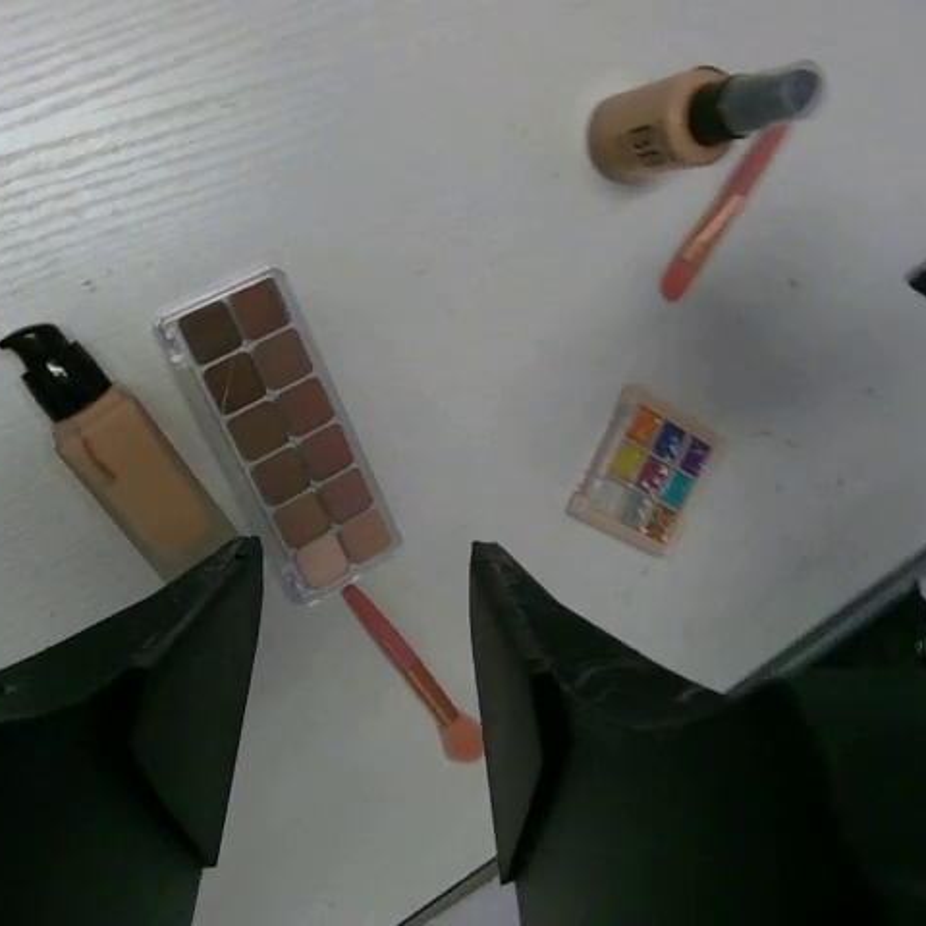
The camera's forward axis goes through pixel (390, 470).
quick one: x, y, z of the beige foundation bottle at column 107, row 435 from the camera in inches? axes x right, y down, z forward. (-3.7, -0.5, 9.9)
